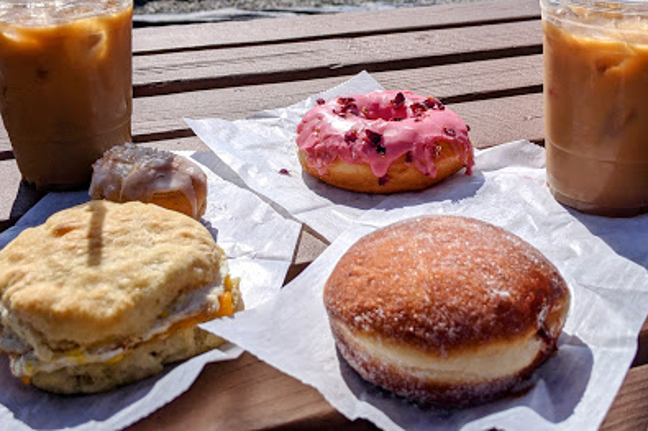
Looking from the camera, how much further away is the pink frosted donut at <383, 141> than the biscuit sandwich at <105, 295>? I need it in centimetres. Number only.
16.1
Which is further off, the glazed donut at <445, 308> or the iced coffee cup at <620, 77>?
iced coffee cup
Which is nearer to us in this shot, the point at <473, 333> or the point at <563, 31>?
point at <473, 333>
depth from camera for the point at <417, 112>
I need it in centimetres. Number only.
63.9
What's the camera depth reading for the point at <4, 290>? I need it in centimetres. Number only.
45.3
